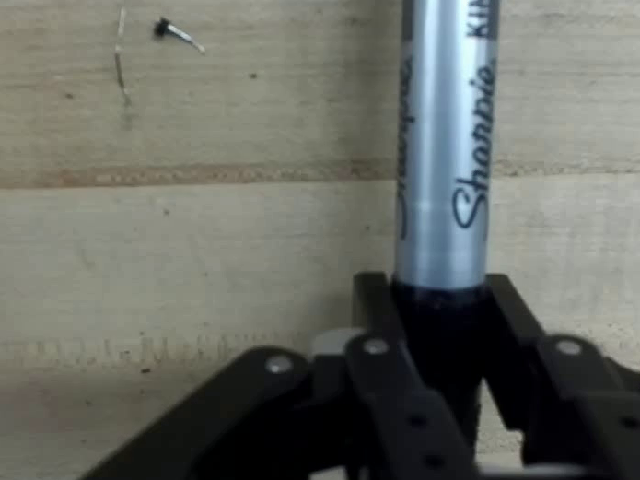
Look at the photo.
(1) For the log: distance between the silver barrel @ (447, 139) and pixel (22, 114)? Tell me briefly.
Solution: Roughly 109mm.
(2) Give the 3D distance separating the black cap @ (442, 336) and pixel (194, 102). Tell me briefly.
Solution: ~88mm
(3) What's the range from the camera to the silver barrel @ (447, 139)? Tell me briefly.
Solution: 145mm or so.
(4) I'd like the distance from the camera to the black cap @ (442, 336). Tell me briefly.
Solution: I'd say 152mm.
